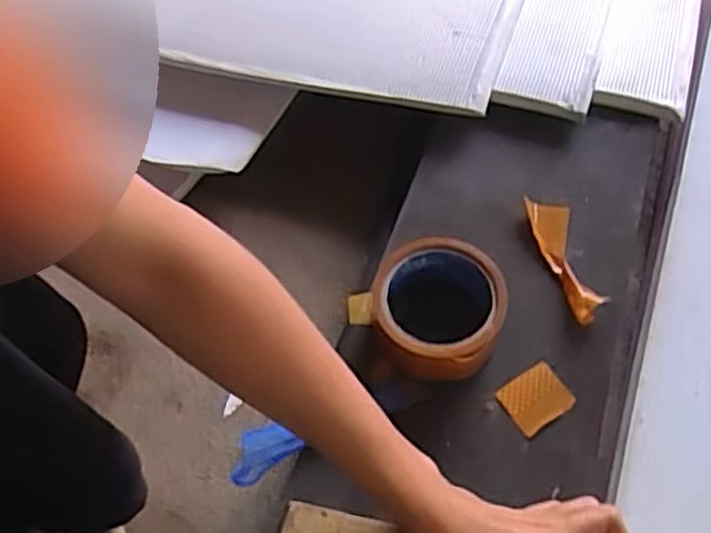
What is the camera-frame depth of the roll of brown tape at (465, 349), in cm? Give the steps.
Edge pixels: (439, 237), (439, 379)
Physical size parallel to the image plane ~ 10.5 cm
Size in the image = 379 - 237 = 142 px
Focal length ~ 720 px
Distance = focal length * physical size / size in the image = 720 * 10.5 / 142 = 53.2 cm
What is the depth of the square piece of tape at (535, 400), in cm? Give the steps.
Edge pixels: (510, 417), (560, 378)
Physical size parallel to the image plane ~ 4.5 cm
Size in the image = sqrt((560 - 510)**2 + (417 - 378)**2) = 63 px
Distance = focal length * physical size / size in the image = 720 * 4.5 / 63 = 51.4 cm
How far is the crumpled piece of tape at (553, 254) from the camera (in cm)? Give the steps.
Edge pixels: (527, 196), (584, 325)
Physical size parallel to the image plane ~ 11.0 cm
Size in the image = sqrt((584 - 527)**2 + (325 - 196)**2) = 141 px
Distance = focal length * physical size / size in the image = 720 * 11.0 / 141 = 56.2 cm
